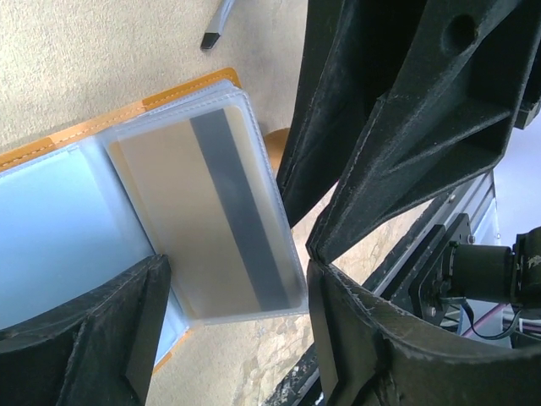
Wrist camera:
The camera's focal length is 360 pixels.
Operator: Find the depth of the point at (257,263). Tell me briefly.
Robot: Estimated at 5.5 inches.
Operator: In terms of depth, which comes first from the camera: the point at (194,303) or the point at (364,294)? Answer in a sentence.
Robot: The point at (364,294) is the nearer one.
Operator: Say which is nearer to the lens: the point at (328,287) or the point at (150,184). Tell me briefly.
Robot: The point at (328,287), it seems.
Operator: What is the depth value of the point at (30,48)? Tell me briefly.
Robot: 4.9 inches from the camera.
Operator: Please tell me the depth of the point at (72,179) as seen from the camera. Tell me briefly.
Robot: Close to 4.9 inches.
Operator: what is distance between the point at (150,184) and the point at (257,263)
Tell me briefly.
Robot: ~2.0 inches
Operator: Determine the distance from the point at (194,303) to the point at (30,48). Tell me briefly.
Robot: About 4.5 inches.
